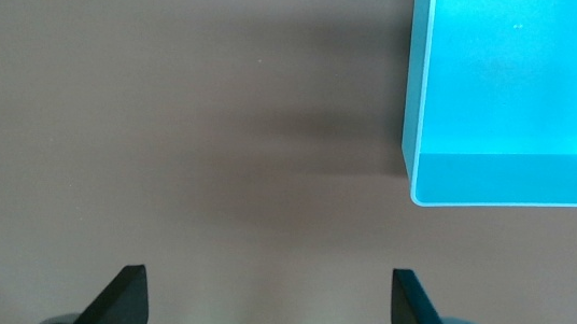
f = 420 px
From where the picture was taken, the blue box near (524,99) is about 47.7 cm away.
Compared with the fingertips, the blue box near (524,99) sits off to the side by 27.2 cm to the right.
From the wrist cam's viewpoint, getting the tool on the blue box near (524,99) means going up.
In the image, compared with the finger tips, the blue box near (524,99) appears higher.
